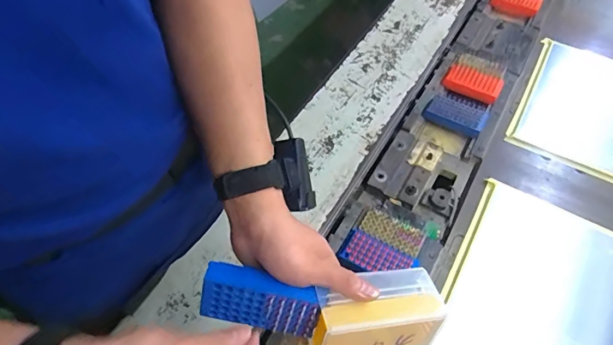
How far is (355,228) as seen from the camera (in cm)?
67.3

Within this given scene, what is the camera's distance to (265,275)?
1.230 feet

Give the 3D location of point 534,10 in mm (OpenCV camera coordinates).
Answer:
(586, -416, 1047)

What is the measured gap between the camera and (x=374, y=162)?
2.490 feet

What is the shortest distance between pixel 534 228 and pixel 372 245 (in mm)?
276

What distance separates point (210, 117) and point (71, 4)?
0.15m

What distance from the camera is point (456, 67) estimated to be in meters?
0.91

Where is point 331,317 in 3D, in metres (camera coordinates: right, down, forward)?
(0.022, 0.127, 0.358)

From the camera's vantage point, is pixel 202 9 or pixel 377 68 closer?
pixel 202 9

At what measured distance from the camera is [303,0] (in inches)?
107.58

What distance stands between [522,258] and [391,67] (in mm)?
440

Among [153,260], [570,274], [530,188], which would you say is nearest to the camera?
[153,260]

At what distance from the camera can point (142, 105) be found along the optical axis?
330 millimetres

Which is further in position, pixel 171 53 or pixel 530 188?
pixel 530 188

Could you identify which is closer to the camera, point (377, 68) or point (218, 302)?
point (218, 302)

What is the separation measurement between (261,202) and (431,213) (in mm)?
436

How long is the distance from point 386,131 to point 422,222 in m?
0.18

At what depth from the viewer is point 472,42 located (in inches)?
39.57

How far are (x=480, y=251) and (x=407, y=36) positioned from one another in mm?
502

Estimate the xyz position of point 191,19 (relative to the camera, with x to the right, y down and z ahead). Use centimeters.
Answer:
(-9.8, -13.0, 34.9)

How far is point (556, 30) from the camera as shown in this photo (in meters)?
1.04

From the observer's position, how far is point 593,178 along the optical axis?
729 mm

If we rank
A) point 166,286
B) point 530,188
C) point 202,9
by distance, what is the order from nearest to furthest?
point 202,9 < point 166,286 < point 530,188
